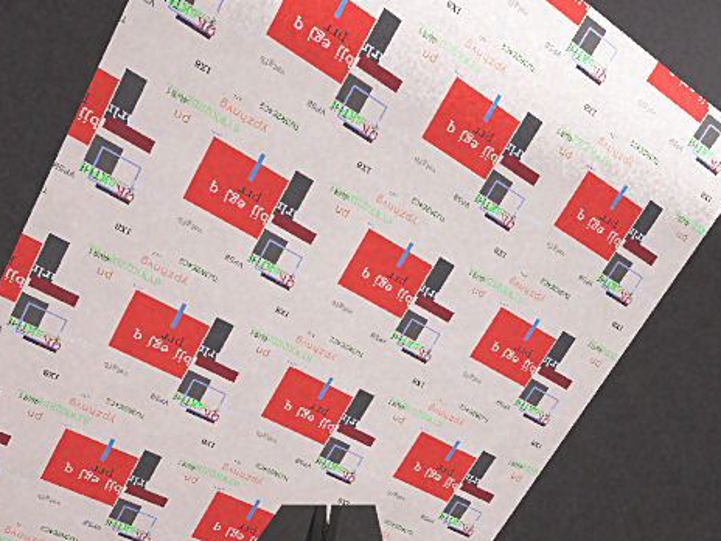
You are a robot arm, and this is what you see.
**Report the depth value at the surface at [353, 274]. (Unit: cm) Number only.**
17.4

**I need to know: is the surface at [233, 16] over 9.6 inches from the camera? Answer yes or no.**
No.

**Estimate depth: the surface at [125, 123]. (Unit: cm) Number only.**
16.2

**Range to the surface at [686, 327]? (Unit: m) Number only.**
0.185

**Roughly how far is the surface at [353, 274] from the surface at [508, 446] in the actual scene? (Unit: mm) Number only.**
96

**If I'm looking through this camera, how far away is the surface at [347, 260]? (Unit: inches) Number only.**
6.8

